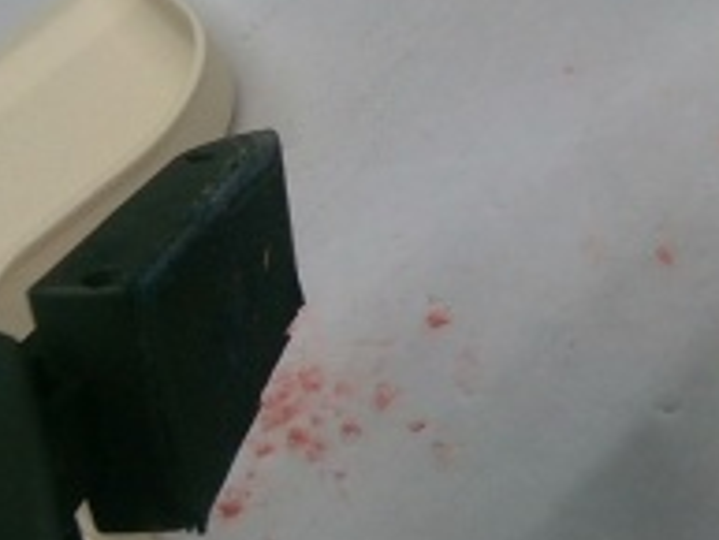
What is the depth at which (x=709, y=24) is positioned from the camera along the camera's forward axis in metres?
0.166

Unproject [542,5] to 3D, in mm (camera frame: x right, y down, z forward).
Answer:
(44, -64, 188)

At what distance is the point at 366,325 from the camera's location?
0.165 meters

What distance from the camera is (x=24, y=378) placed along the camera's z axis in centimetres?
7.8

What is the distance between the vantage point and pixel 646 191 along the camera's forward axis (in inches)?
6.05

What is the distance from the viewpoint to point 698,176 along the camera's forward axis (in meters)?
0.150

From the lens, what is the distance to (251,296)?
3.97 inches

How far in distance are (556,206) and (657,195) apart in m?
0.020

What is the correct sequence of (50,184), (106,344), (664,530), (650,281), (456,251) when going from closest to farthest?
(106,344)
(664,530)
(650,281)
(456,251)
(50,184)

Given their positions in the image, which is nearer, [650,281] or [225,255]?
[225,255]

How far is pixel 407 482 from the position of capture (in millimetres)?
146

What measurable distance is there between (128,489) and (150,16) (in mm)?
176

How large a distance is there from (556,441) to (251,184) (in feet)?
0.236

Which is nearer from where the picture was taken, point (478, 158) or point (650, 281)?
point (650, 281)

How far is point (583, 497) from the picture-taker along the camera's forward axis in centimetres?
13.2

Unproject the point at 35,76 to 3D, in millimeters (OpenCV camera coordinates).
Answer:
(-88, -54, 246)

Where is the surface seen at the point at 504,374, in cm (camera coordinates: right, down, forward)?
(2.7, 1.9, 14.8)

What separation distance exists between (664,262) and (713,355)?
0.068 ft

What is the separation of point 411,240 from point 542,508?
62mm

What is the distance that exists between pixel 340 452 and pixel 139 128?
108 mm

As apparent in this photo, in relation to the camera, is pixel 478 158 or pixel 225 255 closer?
pixel 225 255

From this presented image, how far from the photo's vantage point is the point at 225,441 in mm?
93

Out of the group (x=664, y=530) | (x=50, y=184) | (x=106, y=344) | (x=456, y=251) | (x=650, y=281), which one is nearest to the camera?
(x=106, y=344)
